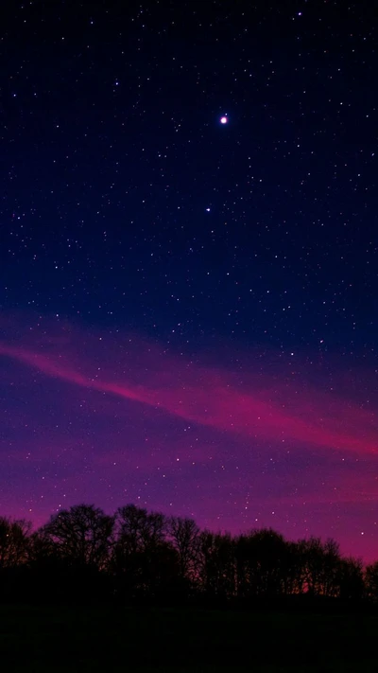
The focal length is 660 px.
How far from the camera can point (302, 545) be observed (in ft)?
233

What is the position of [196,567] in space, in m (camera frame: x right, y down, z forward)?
(0.74, 24.06, 68.44)

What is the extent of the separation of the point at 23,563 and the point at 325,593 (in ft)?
104

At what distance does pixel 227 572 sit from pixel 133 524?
12.1m

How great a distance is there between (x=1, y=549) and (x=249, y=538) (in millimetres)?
26060

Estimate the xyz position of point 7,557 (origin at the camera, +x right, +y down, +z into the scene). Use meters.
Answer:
(-17.68, 21.49, 63.75)

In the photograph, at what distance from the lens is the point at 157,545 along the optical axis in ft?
212

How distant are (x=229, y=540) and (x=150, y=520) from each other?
1097cm

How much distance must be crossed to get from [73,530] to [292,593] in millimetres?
24404

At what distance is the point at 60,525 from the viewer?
5947 cm

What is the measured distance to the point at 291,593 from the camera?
67812mm

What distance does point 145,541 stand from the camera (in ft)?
211

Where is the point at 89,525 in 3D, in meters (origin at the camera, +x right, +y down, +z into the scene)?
(-9.28, 17.58, 61.03)

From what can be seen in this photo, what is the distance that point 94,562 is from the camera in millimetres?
59219

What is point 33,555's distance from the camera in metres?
60.0

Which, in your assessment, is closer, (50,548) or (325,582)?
(50,548)

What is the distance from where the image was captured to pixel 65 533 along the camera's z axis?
195ft

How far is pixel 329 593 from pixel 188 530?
1632 cm

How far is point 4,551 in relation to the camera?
64.4 meters
